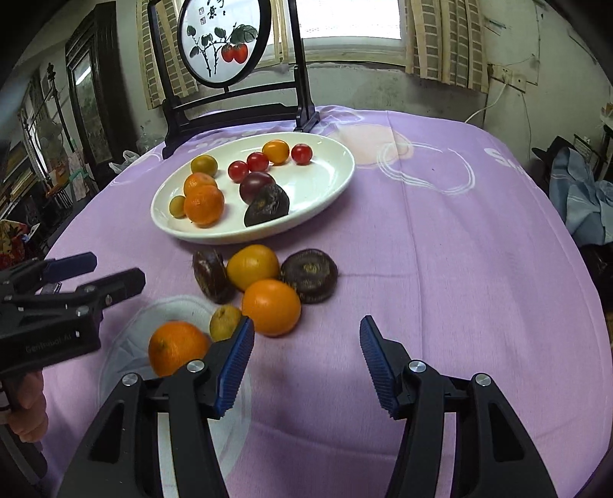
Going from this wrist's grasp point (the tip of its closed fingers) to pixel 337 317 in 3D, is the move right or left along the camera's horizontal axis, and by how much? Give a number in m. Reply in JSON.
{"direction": "right", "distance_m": 0.020}

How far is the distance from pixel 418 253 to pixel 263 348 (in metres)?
0.15

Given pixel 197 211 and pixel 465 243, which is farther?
pixel 197 211

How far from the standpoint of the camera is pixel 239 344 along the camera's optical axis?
0.311 feet

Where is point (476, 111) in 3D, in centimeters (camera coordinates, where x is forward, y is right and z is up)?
(67.6, 74.0, 65.6)

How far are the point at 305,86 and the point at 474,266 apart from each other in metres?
0.41

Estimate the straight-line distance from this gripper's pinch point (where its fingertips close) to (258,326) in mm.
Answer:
37

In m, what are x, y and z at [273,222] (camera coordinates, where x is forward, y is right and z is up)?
(0.183, -0.027, 0.031)

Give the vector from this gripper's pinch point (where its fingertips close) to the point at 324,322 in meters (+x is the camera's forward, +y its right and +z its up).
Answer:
(0.034, 0.011, -0.007)

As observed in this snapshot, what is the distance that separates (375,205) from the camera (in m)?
0.24

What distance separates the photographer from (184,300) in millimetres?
185

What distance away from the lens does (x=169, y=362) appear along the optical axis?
121 millimetres

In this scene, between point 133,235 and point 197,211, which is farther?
point 133,235

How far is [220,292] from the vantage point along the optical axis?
0.17m

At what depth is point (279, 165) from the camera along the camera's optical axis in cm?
31.6

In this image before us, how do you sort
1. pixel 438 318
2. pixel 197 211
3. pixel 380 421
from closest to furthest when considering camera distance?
1. pixel 380 421
2. pixel 438 318
3. pixel 197 211

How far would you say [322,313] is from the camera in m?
0.17

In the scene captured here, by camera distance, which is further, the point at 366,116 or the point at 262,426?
the point at 366,116

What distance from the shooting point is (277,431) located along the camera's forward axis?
11.5cm

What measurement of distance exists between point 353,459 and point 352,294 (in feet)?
0.39

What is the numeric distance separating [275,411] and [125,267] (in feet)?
0.78

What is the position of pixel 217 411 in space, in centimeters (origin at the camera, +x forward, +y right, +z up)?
(6.1, -2.9, -4.9)

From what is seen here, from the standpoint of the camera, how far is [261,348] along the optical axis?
0.15m

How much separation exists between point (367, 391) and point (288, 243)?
143mm

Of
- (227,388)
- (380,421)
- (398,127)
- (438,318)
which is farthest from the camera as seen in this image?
(398,127)

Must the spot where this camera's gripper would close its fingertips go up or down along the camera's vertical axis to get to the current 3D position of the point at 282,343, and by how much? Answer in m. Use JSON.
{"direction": "down", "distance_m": 0.020}

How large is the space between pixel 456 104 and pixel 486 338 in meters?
1.06
